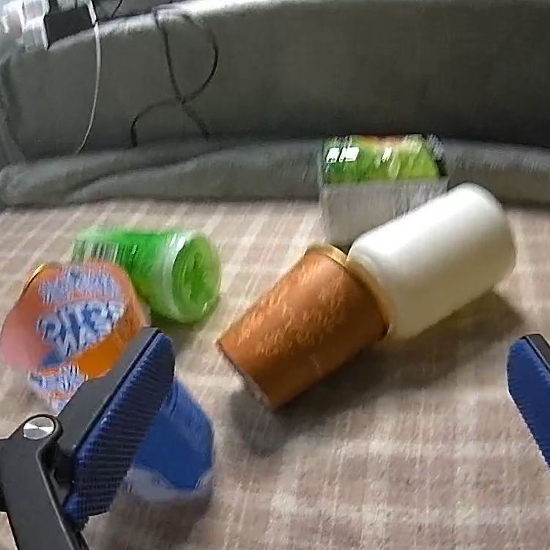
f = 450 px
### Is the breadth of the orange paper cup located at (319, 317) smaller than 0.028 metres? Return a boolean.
False

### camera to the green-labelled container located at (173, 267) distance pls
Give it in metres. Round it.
0.28 metres.

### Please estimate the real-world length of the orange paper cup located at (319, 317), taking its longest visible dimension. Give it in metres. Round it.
0.08 metres.

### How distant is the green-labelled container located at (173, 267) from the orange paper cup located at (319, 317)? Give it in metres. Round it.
0.11 metres.

